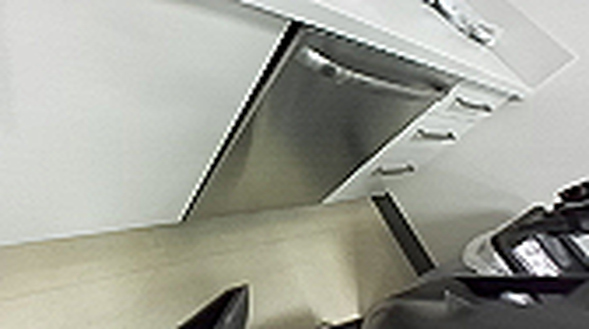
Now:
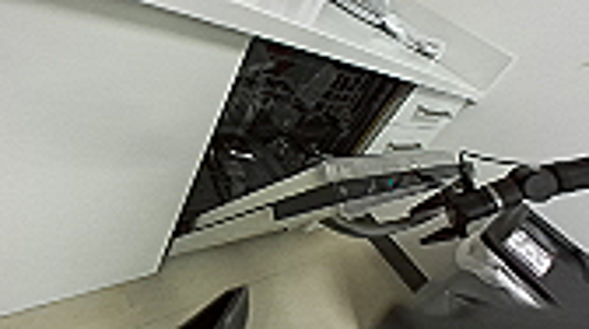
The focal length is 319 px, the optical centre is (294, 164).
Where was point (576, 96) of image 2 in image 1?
out of view
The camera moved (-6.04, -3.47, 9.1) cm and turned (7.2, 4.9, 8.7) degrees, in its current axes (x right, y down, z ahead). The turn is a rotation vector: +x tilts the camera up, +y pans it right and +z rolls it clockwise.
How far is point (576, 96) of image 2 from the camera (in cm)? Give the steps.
In image 1: out of view, so can't triangulate
Estimated depth ≈ 110.7 cm
